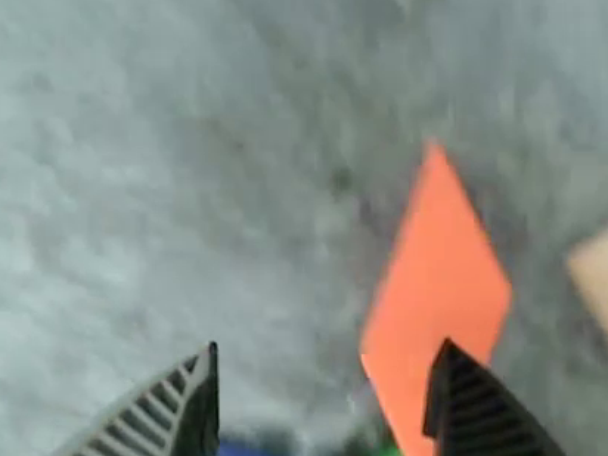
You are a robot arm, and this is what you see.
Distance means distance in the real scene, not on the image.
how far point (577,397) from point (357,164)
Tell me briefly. The distance from point (577,397) to point (357,164) is 8 cm.
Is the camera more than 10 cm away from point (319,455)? yes
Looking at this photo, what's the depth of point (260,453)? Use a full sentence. The distance between the camera and point (260,453) comes out to 16 cm.
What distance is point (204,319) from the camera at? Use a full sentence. In this image, the depth of point (204,319) is roughly 16 cm.
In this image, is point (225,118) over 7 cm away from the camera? yes
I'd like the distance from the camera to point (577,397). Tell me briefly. Point (577,397) sits 16 cm from the camera.
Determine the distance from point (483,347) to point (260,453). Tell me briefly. Point (483,347) and point (260,453) are 6 cm apart.
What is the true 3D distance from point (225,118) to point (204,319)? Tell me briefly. Between point (225,118) and point (204,319), the distance is 5 cm.
